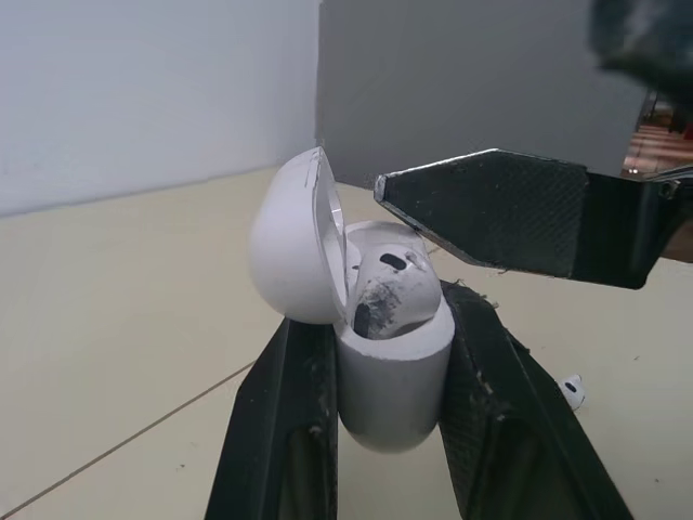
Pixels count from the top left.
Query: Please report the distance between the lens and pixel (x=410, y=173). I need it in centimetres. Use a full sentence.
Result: Pixel (x=410, y=173) appears at a camera distance of 8 cm.
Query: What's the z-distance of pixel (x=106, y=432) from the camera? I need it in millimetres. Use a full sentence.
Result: The distance between the lens and pixel (x=106, y=432) is 211 mm.
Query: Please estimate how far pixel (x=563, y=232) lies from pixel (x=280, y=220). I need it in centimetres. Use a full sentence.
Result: Measured in 3D, the distance from pixel (x=563, y=232) to pixel (x=280, y=220) is 6 cm.
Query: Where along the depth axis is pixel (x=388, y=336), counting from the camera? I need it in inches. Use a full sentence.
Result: The camera is separated from pixel (x=388, y=336) by 3 in.
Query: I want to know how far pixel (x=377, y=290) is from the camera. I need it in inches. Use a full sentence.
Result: Looking through the camera, pixel (x=377, y=290) is about 3 in away.
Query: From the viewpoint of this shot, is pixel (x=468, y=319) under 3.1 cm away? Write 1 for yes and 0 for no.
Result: 0
